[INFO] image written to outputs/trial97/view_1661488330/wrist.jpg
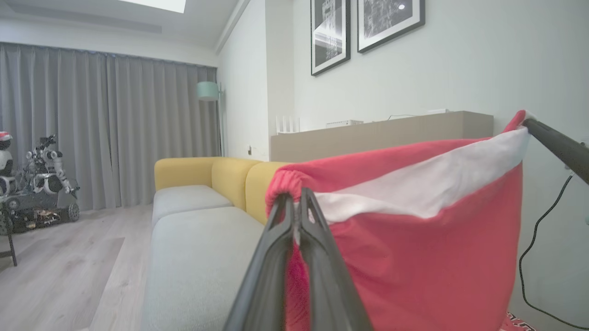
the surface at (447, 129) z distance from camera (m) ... 0.76
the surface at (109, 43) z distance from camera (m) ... 2.88
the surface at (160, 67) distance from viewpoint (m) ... 3.27
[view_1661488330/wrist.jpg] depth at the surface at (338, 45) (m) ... 1.54
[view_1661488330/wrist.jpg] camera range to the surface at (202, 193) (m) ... 2.16
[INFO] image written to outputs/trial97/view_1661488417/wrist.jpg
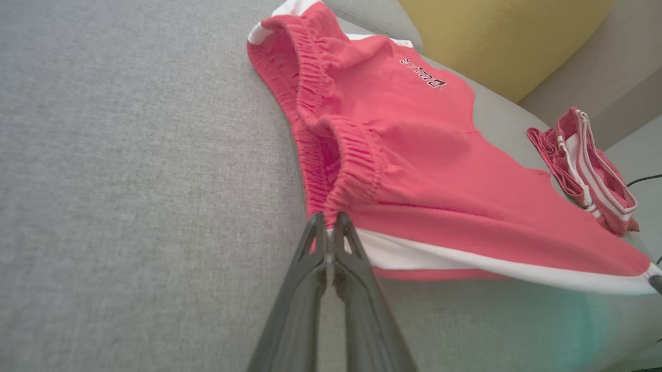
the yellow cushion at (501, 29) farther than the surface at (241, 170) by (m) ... 0.44
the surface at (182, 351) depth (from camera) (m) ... 0.11
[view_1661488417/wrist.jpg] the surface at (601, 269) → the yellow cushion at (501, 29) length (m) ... 0.63
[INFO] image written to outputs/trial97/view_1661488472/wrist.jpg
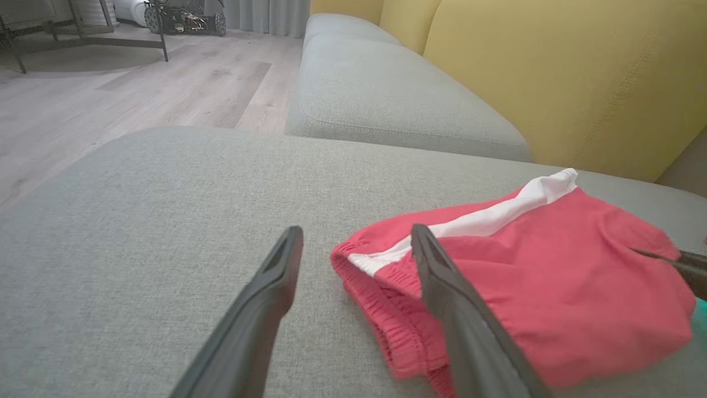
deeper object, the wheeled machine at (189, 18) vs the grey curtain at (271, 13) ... grey curtain
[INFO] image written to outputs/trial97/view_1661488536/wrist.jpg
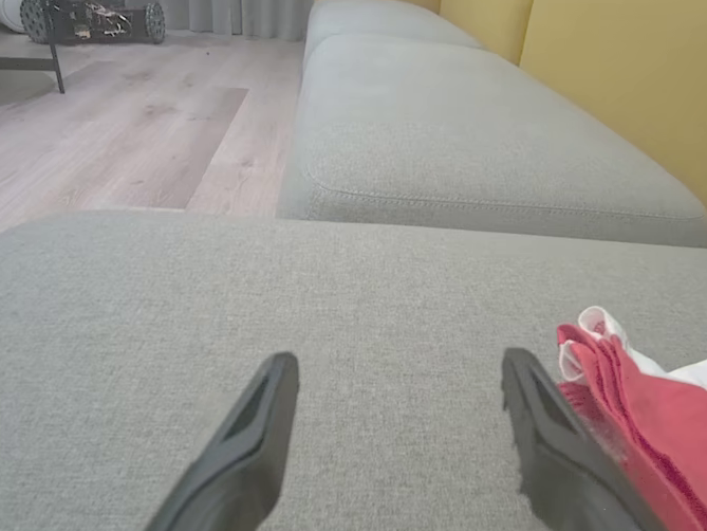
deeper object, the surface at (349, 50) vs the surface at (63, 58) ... surface at (63, 58)
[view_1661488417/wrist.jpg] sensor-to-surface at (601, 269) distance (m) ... 0.17
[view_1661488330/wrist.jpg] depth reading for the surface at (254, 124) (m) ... 2.34
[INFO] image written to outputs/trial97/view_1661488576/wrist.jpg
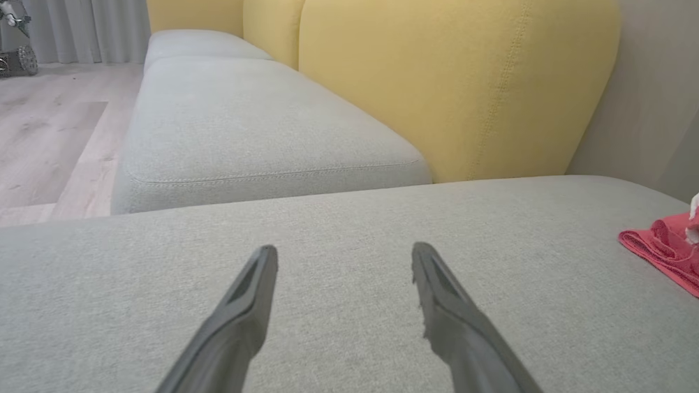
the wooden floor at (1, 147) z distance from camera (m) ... 1.29
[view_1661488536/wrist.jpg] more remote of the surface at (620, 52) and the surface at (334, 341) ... surface at (620, 52)
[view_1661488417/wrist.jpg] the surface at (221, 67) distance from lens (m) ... 0.19
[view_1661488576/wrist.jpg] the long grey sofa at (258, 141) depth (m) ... 0.59
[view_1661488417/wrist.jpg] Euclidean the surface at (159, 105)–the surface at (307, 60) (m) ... 0.09
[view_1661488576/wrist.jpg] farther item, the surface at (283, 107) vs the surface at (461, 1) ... surface at (283, 107)
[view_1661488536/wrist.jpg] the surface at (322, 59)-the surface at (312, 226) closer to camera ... surface at (312, 226)
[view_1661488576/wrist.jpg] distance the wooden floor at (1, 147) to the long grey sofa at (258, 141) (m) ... 1.42
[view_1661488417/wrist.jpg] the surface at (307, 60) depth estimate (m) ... 0.16
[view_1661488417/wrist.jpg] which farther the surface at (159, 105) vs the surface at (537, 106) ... surface at (537, 106)
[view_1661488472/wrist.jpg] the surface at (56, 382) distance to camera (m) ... 0.13
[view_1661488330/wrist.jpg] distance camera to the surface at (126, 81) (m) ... 3.05
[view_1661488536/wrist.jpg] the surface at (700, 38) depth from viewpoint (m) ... 0.77
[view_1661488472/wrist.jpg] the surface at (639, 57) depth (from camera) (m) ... 0.48
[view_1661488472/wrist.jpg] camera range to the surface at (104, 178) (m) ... 0.26
